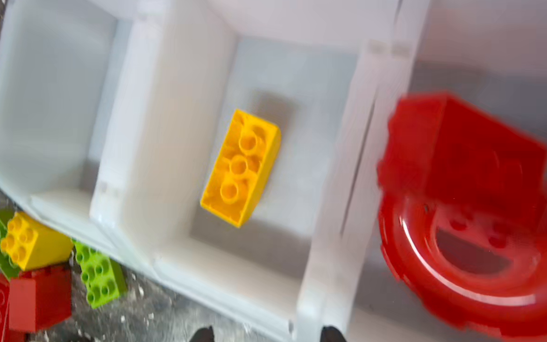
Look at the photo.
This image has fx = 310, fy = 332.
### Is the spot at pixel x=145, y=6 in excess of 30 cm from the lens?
no

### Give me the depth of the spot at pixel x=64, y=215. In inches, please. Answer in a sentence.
The z-distance from the camera to the spot at pixel x=64, y=215 is 8.7 in.

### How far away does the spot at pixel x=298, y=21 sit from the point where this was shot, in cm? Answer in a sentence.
The estimated depth of the spot at pixel x=298, y=21 from the camera is 17.8 cm.

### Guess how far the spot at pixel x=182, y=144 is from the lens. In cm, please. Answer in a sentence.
The spot at pixel x=182, y=144 lies at roughly 19.1 cm from the camera.

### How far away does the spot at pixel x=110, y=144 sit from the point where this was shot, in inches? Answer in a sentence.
Seen from the camera, the spot at pixel x=110, y=144 lies at a depth of 6.4 in.

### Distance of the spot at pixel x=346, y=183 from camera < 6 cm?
no

